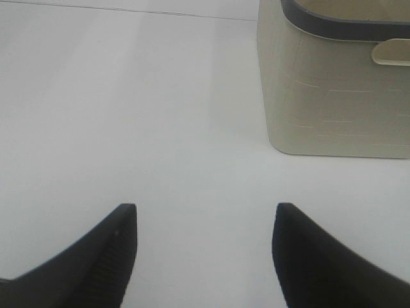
How far in front of the tool tip does the beige basket located at <332, 95> sit along the gripper's pointing direction, ignoring sideways offset? Give it in inches. Format: JSON

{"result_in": 10.0}

How far must I translate sideways so my jaws align with the beige basket located at <332, 95>? Give it in inches. Format: JSON Count right as positive.

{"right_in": 5.9}

